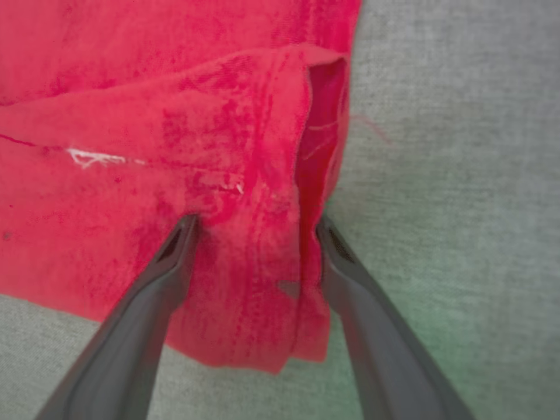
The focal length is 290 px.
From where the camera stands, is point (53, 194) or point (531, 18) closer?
point (531, 18)

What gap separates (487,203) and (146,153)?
0.374 feet

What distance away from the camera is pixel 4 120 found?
0.108 metres

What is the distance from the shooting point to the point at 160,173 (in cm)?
10.2

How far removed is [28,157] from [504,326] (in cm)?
18.6

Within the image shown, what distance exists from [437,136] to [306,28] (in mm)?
53

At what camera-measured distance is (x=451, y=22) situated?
89 mm

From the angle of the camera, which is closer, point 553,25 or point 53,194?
point 553,25

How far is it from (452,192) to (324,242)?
42 millimetres

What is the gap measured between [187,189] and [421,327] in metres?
0.091

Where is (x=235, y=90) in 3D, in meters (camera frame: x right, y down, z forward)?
(-0.015, -0.041, 0.095)

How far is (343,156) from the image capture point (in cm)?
9.4

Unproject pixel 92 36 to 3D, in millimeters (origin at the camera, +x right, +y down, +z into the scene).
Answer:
(-74, -69, 102)

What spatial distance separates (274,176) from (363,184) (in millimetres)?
29

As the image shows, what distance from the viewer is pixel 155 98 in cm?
9.8

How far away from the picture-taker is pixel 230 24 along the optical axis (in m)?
0.096

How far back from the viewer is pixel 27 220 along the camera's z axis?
11.3 cm

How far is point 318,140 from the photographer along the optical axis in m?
0.093

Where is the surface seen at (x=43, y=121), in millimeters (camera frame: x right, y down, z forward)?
(-96, -36, 104)

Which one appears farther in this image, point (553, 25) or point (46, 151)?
point (46, 151)

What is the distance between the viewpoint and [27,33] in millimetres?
105
